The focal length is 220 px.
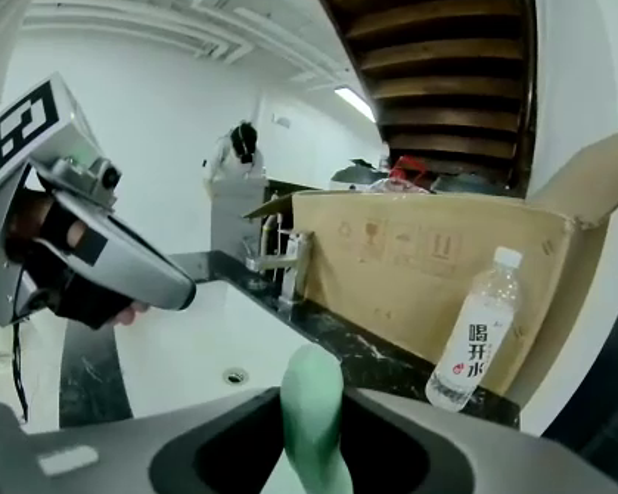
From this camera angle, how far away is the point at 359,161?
1530mm

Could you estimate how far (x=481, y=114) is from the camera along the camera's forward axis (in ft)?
4.463

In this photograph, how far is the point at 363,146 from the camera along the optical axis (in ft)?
12.526

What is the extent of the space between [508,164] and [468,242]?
2.053 metres

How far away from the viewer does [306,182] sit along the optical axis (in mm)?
3224

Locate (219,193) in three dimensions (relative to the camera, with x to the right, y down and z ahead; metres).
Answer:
(-0.462, -0.281, 1.110)

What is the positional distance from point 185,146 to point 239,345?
2354mm

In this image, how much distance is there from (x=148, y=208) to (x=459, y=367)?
2506mm

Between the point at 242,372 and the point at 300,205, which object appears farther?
the point at 300,205

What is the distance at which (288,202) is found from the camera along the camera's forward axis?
0.654 metres

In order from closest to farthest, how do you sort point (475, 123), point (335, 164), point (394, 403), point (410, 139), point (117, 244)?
point (394, 403), point (117, 244), point (475, 123), point (410, 139), point (335, 164)

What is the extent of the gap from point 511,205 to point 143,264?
369mm

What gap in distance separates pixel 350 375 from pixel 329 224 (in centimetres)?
28.8

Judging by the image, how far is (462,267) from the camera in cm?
27.7

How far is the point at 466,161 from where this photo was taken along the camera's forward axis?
1785 mm

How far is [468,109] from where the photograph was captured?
142.1 centimetres

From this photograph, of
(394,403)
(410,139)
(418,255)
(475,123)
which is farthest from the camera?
(410,139)

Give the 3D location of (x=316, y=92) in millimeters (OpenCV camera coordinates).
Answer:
(97, -2192, 2882)

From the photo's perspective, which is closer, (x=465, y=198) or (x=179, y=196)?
(x=465, y=198)

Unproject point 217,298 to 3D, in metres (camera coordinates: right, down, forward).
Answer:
(-0.218, 0.119, 0.497)

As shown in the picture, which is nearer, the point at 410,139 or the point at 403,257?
the point at 403,257

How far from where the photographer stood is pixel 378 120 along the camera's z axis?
1.961 m
